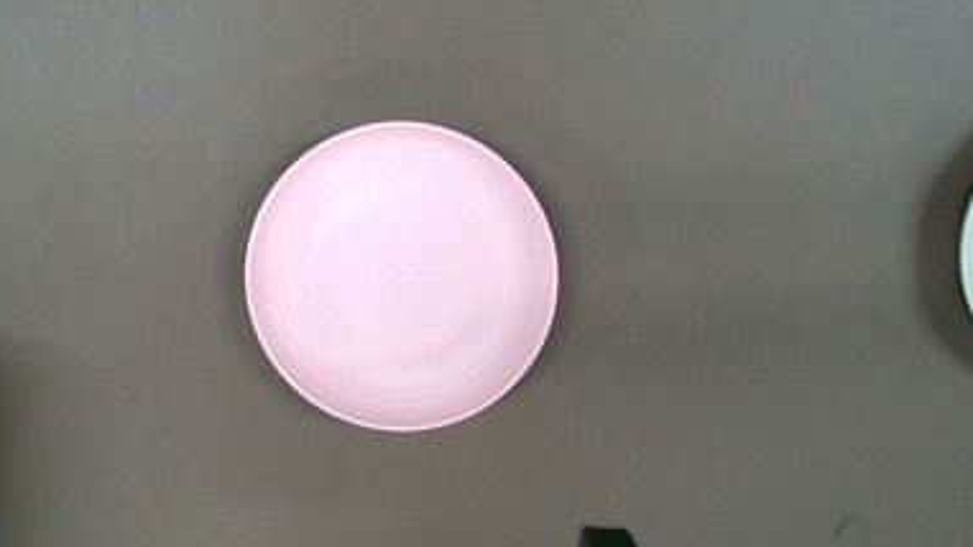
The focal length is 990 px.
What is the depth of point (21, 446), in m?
0.67
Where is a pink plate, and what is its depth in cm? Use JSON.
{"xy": [402, 274], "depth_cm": 64.7}
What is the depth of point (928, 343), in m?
0.65
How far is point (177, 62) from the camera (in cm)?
64.1
